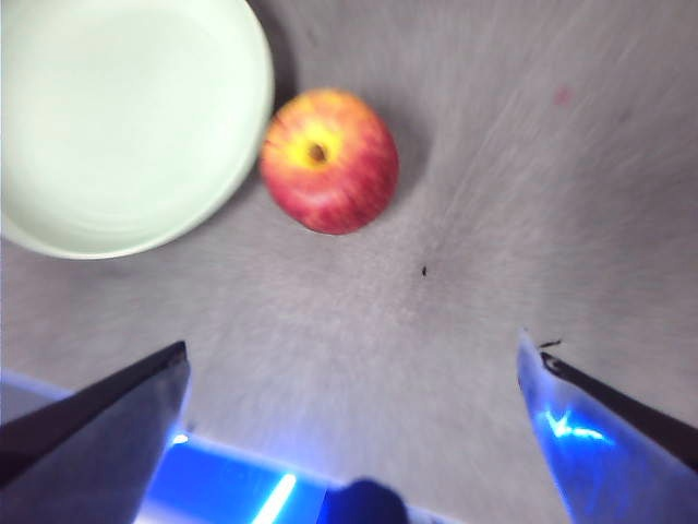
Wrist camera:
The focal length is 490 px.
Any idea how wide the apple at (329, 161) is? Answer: ~72 millimetres
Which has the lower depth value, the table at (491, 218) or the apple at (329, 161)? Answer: The apple
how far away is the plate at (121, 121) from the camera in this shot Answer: ~312 millimetres
